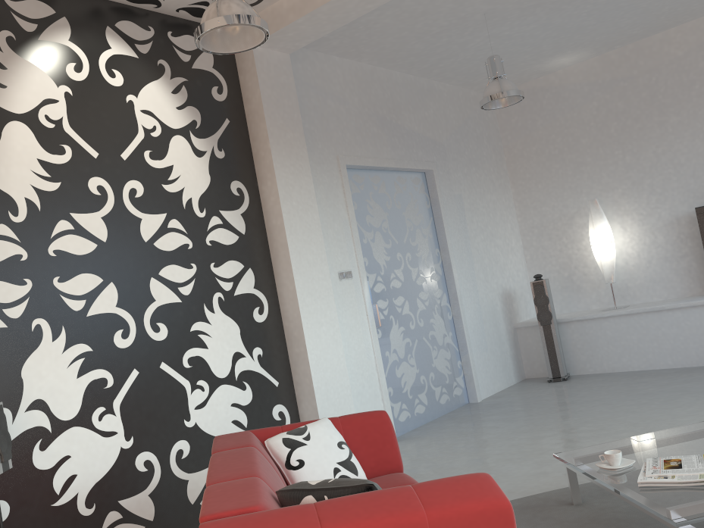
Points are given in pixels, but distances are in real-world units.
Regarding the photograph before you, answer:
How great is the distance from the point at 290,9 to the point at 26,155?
208 centimetres

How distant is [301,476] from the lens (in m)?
3.13

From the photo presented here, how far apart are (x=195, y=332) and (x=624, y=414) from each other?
3.38m

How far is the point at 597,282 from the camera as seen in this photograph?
785 cm

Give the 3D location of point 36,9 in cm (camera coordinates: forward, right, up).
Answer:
(400, -187, 151)

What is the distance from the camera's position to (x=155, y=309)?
426cm

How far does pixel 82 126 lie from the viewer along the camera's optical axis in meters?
4.10

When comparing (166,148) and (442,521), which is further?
(166,148)

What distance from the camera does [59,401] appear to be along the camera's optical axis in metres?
3.71

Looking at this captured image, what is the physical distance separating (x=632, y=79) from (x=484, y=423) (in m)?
4.23

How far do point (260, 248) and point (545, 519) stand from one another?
2.72 metres

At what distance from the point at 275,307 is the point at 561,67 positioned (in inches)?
193

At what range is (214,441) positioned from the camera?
3291 millimetres

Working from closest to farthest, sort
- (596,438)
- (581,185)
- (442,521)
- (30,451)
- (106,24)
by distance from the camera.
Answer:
(442,521) → (30,451) → (106,24) → (596,438) → (581,185)

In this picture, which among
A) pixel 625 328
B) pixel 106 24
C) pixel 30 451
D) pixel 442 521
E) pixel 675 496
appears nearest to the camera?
pixel 442 521

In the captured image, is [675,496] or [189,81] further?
[189,81]

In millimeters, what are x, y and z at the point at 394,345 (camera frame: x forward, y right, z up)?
(6215, 393, -757)

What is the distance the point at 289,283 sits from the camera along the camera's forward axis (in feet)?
16.4

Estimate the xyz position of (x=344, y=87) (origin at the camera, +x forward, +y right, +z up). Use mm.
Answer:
(6165, -69, 1622)

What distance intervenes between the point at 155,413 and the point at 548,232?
5.56 meters

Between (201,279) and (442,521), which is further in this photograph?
(201,279)

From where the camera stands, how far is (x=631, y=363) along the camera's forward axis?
7082 mm

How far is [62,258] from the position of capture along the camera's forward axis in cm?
386
